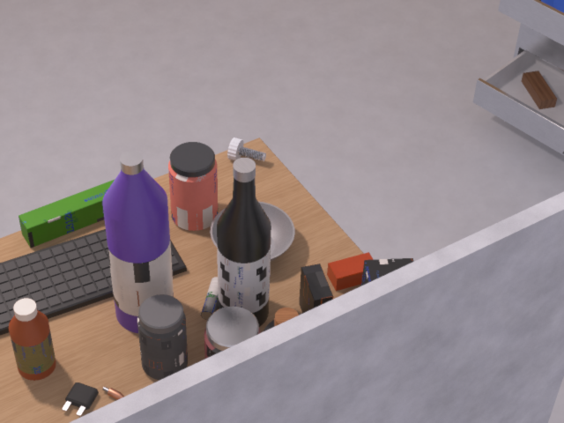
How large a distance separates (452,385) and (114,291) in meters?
0.567

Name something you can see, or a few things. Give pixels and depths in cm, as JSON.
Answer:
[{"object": "box", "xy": [63, 216], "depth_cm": 178.2}, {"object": "charger", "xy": [80, 397], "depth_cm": 157.4}]

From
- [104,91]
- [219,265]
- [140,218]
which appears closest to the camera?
[140,218]

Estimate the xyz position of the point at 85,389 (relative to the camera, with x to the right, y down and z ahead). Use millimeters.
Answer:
(-276, 248, 1584)

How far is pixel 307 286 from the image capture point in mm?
1647

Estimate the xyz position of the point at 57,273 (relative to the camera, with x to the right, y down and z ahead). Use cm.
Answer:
(-34.3, 9.5, 173.0)

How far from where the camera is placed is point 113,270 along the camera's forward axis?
1.603m

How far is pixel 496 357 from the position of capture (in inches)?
51.53

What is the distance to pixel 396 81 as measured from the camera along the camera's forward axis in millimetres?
3305

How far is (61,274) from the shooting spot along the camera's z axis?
172.9 cm

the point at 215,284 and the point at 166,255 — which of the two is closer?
the point at 166,255

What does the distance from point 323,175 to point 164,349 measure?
150.8 centimetres

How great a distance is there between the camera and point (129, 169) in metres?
1.478

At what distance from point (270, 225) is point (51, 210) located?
1.337 ft

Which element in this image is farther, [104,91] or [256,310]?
[104,91]

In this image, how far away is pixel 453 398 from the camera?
1316mm

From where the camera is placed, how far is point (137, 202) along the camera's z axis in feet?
4.924

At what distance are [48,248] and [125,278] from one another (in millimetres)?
234
